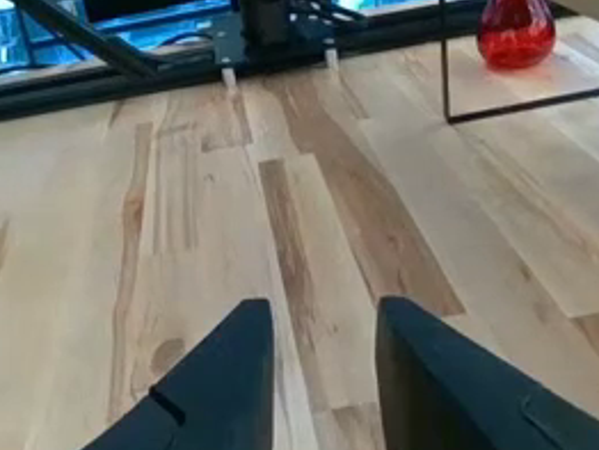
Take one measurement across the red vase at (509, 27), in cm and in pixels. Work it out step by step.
Physical span ≈ 6.9 cm
Edge pixels: (481, 18), (555, 43)
Span in the image = √((555 − 481)² + (43 − 18)²) = 78 px
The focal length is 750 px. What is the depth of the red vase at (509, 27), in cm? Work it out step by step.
Depth = focal length × physical span ÷ span in the image = 750 × 6.9 ÷ 78 = 66.3 cm
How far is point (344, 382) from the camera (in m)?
0.349
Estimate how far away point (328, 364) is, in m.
0.362
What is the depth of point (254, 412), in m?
0.076
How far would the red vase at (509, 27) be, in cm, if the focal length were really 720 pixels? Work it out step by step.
Depth = focal length × physical span ÷ span in the image = 720 × 6.9 ÷ 78 = 63.7 cm
